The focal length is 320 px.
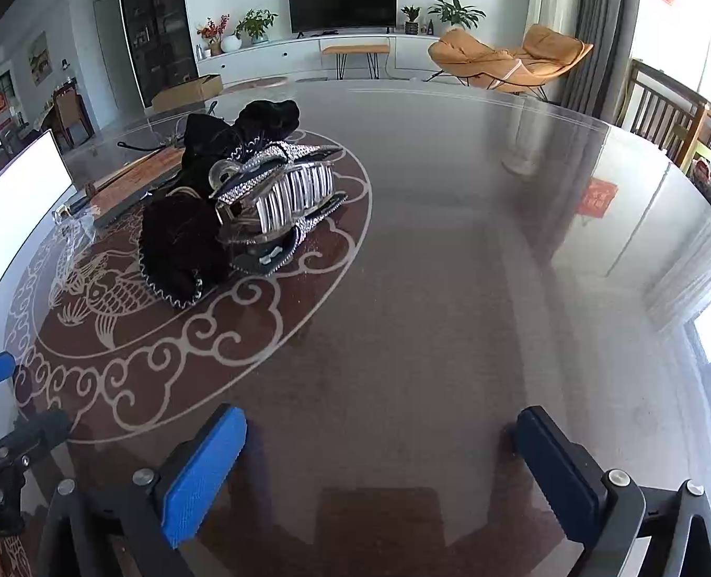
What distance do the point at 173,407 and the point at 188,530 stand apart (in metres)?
0.071

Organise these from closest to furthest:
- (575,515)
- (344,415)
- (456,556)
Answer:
(575,515), (456,556), (344,415)

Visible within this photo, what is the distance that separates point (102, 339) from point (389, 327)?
165 mm

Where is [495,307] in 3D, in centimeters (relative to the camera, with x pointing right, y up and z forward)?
(6.3, -0.8, 13.6)

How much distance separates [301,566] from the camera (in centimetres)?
7.7

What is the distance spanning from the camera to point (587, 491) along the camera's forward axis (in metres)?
0.054

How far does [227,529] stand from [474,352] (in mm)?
120

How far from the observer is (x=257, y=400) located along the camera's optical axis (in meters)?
0.120

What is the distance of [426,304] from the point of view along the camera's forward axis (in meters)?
0.141

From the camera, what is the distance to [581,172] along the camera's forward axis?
0.733 ft

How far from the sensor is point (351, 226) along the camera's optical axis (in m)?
0.182

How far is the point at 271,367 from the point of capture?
0.424 feet

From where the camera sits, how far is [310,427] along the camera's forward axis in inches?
4.39

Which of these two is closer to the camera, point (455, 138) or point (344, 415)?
point (344, 415)

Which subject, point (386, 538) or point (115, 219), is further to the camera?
point (115, 219)

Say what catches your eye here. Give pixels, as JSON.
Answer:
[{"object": "scrunchies", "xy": [185, 239]}, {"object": "table", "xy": [478, 270]}]

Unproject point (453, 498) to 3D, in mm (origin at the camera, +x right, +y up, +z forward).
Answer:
(33, -72, 89)

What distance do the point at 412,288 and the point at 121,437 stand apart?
0.157 meters
